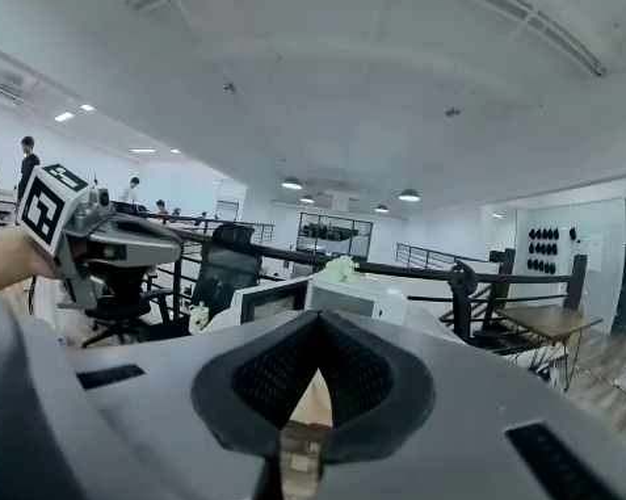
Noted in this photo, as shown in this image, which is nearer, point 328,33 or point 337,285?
point 337,285

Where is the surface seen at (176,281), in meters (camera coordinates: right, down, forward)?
(-1.292, 0.336, 1.714)

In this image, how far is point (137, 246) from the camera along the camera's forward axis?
0.575 feet

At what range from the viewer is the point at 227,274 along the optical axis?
1.362 meters

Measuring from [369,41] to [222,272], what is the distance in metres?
3.062

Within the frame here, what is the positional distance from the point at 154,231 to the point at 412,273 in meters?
1.586

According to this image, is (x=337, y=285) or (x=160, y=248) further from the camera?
(x=337, y=285)

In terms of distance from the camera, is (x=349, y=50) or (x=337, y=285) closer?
(x=337, y=285)

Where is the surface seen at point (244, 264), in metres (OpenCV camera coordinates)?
(-0.467, 0.106, 1.343)

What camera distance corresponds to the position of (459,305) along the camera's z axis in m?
0.932

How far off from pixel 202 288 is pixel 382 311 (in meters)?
1.243

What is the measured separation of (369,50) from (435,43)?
86.7 cm

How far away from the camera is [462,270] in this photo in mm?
1098

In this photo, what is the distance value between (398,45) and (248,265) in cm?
305.3

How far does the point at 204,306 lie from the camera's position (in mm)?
1283

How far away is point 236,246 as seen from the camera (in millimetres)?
1371

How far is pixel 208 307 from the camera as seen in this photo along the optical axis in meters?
1.344

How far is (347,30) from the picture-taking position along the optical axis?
4.944 ft

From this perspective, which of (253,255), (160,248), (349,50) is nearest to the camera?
(160,248)

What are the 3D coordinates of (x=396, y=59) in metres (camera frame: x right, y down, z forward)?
(1.136, -2.494, 1.793)

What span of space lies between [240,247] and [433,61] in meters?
3.243

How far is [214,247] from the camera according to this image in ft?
4.668

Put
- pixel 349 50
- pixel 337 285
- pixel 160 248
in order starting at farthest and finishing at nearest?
1. pixel 349 50
2. pixel 337 285
3. pixel 160 248
